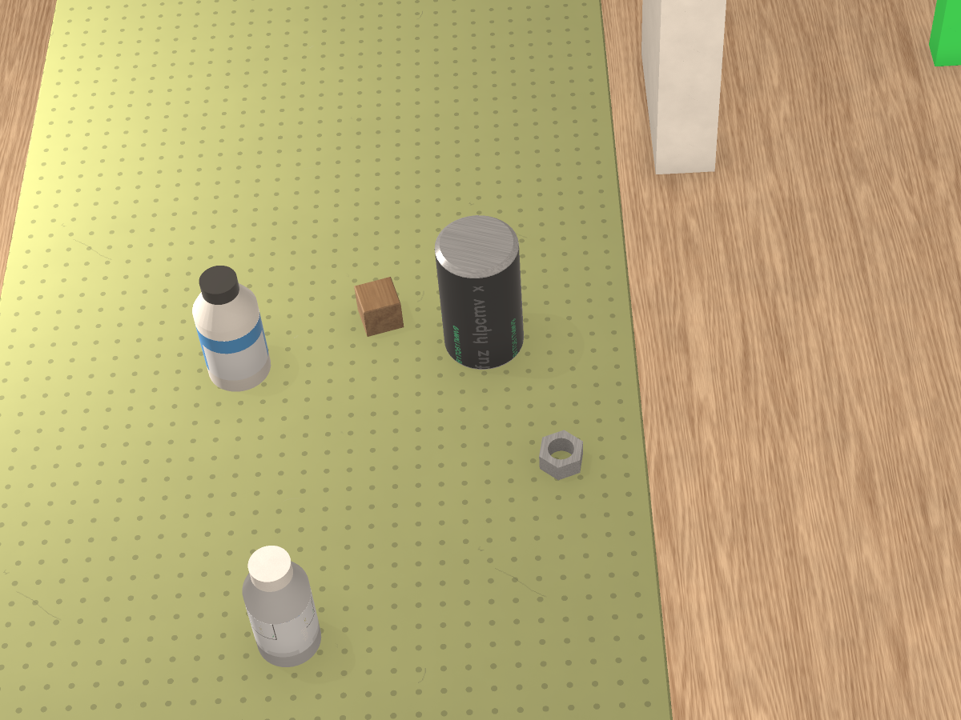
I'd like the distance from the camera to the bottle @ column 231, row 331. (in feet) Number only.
4.7
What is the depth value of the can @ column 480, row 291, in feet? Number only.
4.6
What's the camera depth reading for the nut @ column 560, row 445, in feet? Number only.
4.7
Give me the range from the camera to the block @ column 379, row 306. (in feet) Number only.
4.9
